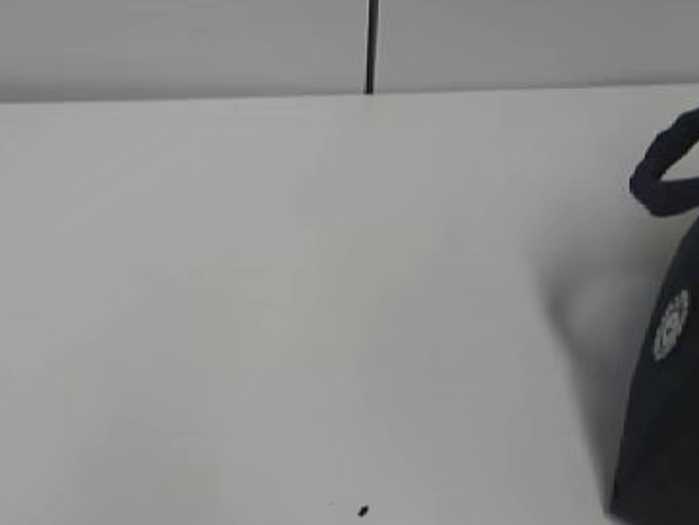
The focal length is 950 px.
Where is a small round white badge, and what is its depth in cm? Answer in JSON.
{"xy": [672, 323], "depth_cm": 44.9}
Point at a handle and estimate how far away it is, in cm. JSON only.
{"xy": [669, 197], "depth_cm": 41.9}
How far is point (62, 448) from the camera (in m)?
0.507
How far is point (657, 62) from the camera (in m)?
0.754
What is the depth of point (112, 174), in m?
0.691
